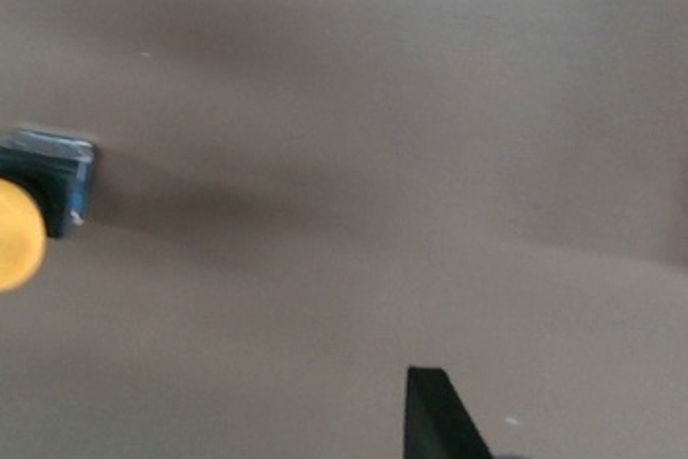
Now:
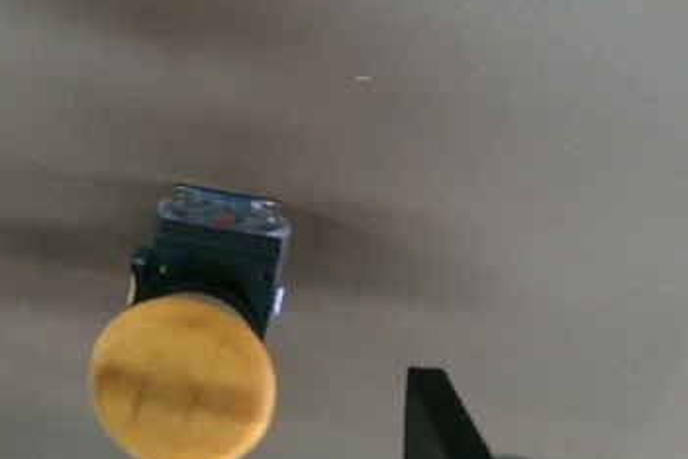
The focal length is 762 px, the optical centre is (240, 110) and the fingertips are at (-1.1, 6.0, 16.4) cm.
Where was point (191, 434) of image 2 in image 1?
out of view
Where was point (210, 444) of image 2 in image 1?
[1, 270]
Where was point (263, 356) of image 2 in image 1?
[34, 212]
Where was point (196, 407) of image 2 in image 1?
out of view
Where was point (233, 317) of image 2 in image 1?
[16, 188]
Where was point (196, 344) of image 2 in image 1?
out of view
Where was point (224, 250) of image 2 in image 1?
[37, 164]
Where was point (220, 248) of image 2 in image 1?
[34, 163]
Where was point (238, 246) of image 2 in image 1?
[47, 163]
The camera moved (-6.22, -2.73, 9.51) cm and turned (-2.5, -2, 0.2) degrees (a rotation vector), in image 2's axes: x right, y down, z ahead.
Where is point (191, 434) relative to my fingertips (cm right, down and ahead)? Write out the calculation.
Same point in image 1: out of view, so can't triangulate
Depth: about 15.5 cm
Right of the camera = (x - centre x) * depth / focal length = (191 - 240) * 15.5 / 762 = -1.0 cm
Down from the camera = (y - centre y) * depth / focal length = (434 - 110) * 15.5 / 762 = 6.6 cm
From the fingertips = (right, down, depth) - fingertips = (-1.0, 6.6, 15.5) - (-1.1, 6.0, 16.4) = (0.1, 0.6, -0.9) cm
Between the fingers? yes
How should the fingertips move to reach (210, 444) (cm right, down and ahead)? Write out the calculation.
Same point in image 1: (1, 270)
Lens distortion: small
With the camera's turn undone = (1, 270) rotated by (2.5, 2, -0.2) degrees = (32, 235)
Disparity in y = 235 - 444 = -209 px
Pixels from centre = 235 - 110 = 125 px
Depth = (focal length * move down - pixels from centre * move ahead) / disparity = (762 * (-2.73) - 125 * 9.51) / (-209) = (-2080.26 - 1188.75) / (-209) = -3269.01 / (-209) = 15.6 cm
Right of the camera = (x - centre x) * depth / focal length = (210 - 240) * 15.6 / 762 = -0.6 cm
Down from the camera = (y - centre y) * depth / focal length = (444 - 110) * 15.6 / 762 = 6.8 cm
From the fingertips = (right, down, depth) - fingertips = (-0.6, 6.8, 15.6) - (-1.1, 6.0, 16.4) = (0.5, 0.8, -0.8) cm
Between the fingers? yes
